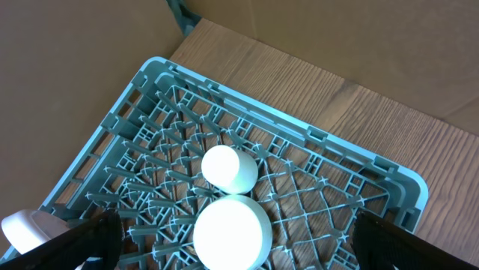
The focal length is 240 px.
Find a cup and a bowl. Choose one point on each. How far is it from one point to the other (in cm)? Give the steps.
Cup: pixel (230, 166), depth ≈ 34.2 cm
Bowl: pixel (233, 232), depth ≈ 33.6 cm
Offset across the image ≈ 9.1 cm
Depth offset = 34.2 − 33.6 = 0.6 cm
Straight-line distance = √(offset across the image² + depth offset²) = √(9.1² + 0.6²) = 9.1 cm
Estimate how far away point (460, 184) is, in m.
0.37
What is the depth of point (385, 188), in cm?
37.7
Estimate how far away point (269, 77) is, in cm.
51.0
